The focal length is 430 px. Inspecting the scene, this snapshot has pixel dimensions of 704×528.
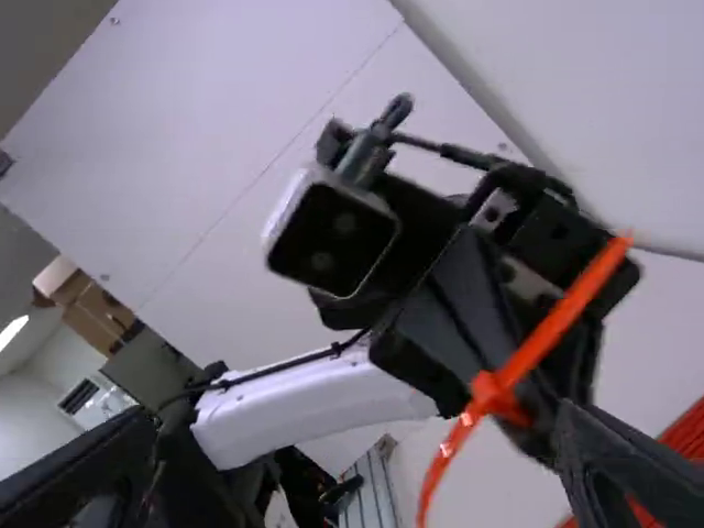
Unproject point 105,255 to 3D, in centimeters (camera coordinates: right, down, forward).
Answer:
(-48.5, -2.6, 83.6)

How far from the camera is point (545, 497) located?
8.4 cm

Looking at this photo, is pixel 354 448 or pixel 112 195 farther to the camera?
pixel 354 448

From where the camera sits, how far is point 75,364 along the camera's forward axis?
193.21 inches

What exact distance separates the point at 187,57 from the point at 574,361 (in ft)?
2.77

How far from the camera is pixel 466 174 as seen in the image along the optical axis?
857mm

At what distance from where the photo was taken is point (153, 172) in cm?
81.2

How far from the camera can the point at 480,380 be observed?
0.12m

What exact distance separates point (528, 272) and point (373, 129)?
0.08 metres

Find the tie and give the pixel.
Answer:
[539,336]

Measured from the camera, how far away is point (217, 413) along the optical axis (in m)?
0.32

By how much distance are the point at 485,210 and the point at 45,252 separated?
10.899ft

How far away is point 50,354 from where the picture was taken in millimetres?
4877

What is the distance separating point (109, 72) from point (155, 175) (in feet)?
0.64

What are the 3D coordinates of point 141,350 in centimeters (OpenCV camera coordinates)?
(-85.3, 32.7, 172.5)

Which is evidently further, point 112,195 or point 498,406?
point 112,195

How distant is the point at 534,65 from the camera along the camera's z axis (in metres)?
0.66

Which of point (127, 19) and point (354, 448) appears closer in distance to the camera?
point (127, 19)
